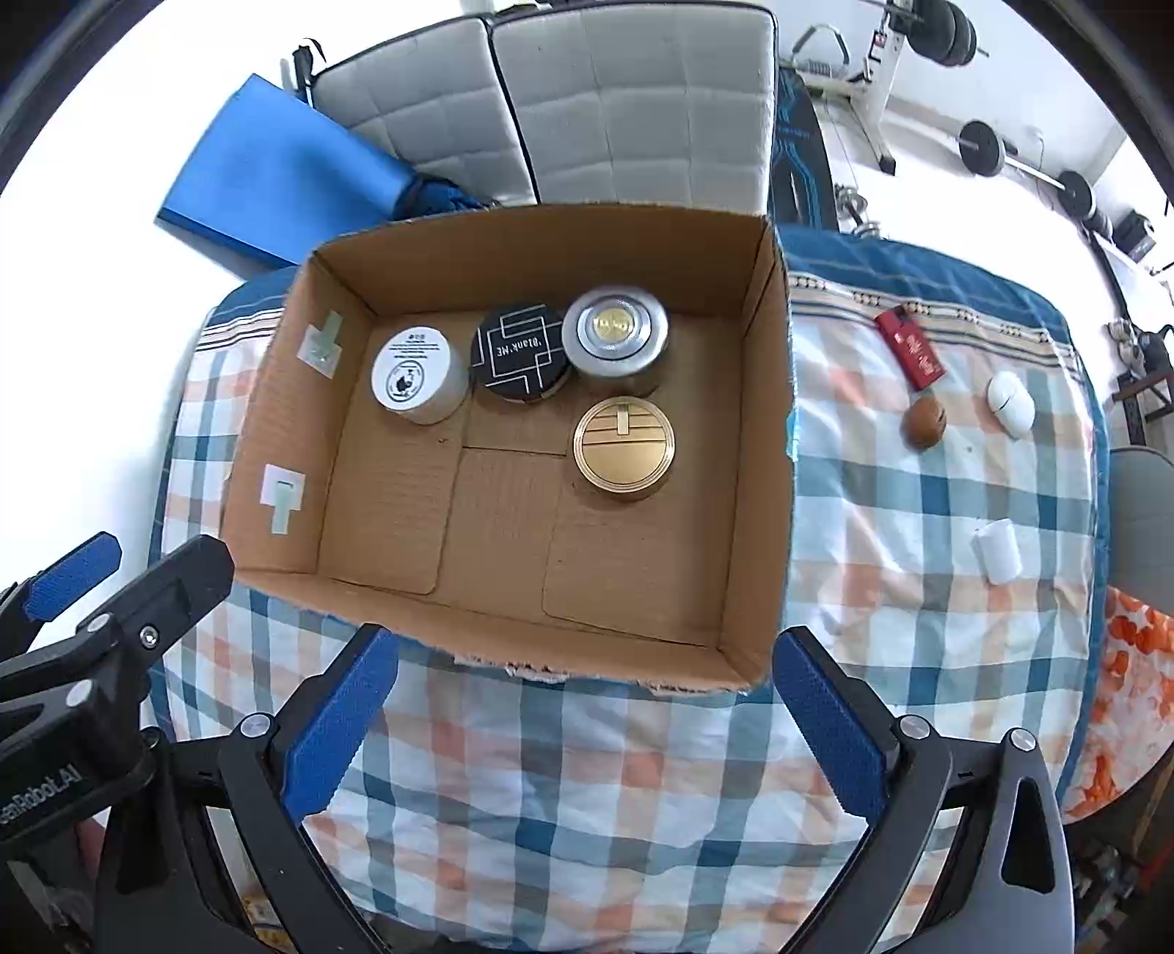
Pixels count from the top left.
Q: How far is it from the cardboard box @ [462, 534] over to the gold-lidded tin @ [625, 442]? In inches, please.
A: Roughly 6 inches in a straight line.
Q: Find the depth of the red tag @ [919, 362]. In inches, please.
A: It's about 11 inches away.
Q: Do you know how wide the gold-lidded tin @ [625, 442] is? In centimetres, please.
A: Probably around 7 centimetres.
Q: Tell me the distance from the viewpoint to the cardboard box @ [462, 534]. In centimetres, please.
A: Maybe 33 centimetres.
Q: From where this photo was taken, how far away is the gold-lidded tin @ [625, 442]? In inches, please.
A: About 12 inches from the camera.
